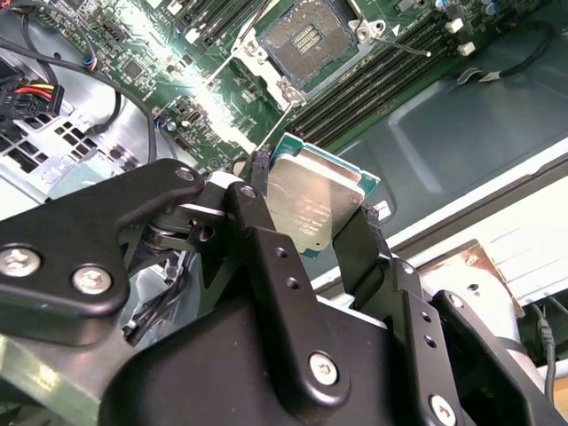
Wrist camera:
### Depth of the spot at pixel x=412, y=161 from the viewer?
240 millimetres

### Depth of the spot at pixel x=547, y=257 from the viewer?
422 millimetres

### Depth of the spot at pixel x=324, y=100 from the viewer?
292 millimetres

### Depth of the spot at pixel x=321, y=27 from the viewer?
260 millimetres

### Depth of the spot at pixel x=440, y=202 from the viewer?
196 millimetres

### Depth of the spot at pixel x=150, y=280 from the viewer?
307 millimetres

